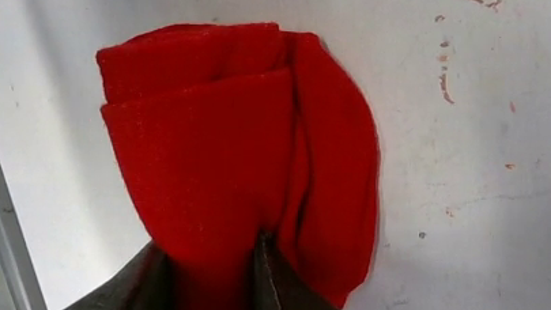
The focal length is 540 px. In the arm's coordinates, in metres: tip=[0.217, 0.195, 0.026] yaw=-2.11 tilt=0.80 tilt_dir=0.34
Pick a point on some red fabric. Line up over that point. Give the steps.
Red fabric: at (241, 128)
Spot straight below the gripper: (256, 221)
Offset right in the picture ~ 0.016 m (measured in the arm's xy plane; from this camera angle, the point appears left of the landing spot)
Offset up in the picture ~ 0.040 m
Picture right, in the arm's axes = (cos(yaw), sin(yaw)) = (cos(-2.11), sin(-2.11)) = (-0.513, -0.858)
Picture up, in the arm's axes = (-sin(yaw), cos(yaw)) = (0.858, -0.513)
Move = offset right * picture right + offset up * picture up = 0.016 * (-0.513, -0.858) + 0.040 * (0.858, -0.513) = (0.026, -0.034) m
Goal = tip + move = (0.217, 0.195) + (0.026, -0.034) = (0.243, 0.161) m
Length of the move = sqrt(0.026**2 + (-0.034)**2) = 0.043 m
Lined up to begin with (within 0.02 m)? 0.043 >= 0.02, so no
